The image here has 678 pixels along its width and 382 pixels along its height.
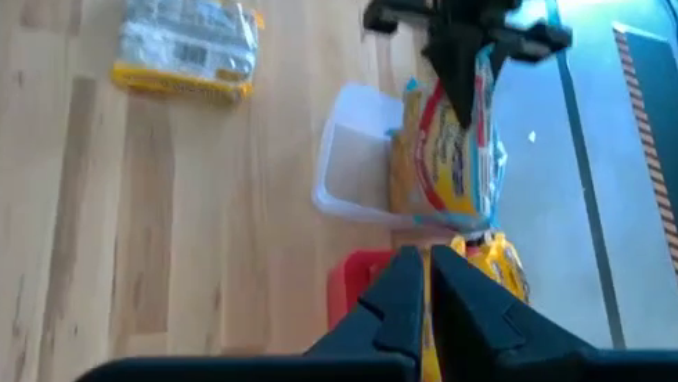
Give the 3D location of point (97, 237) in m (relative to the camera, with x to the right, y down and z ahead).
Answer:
(-0.203, 0.039, 0.404)

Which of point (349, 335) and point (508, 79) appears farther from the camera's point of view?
point (508, 79)

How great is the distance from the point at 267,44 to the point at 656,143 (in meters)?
2.31

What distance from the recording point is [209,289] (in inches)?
16.67

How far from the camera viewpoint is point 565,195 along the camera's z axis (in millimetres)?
1759

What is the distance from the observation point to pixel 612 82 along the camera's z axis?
2.09 metres

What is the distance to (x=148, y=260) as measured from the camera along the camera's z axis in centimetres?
41.3

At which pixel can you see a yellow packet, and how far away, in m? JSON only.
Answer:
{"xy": [502, 266], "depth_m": 0.419}

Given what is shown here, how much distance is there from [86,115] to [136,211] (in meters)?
0.10

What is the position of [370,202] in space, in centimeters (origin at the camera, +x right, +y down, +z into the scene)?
(3.6, 1.3, 50.3)

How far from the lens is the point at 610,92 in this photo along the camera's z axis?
6.760 ft

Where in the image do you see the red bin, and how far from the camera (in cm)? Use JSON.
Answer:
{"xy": [350, 281], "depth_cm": 41.3}

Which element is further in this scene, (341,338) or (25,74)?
(25,74)

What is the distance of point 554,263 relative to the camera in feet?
5.39

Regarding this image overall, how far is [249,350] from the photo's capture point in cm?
42.1

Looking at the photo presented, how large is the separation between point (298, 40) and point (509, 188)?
52.93 inches

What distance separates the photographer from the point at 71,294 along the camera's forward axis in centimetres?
38.7

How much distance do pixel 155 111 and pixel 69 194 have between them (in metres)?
0.10

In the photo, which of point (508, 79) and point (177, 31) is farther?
point (508, 79)
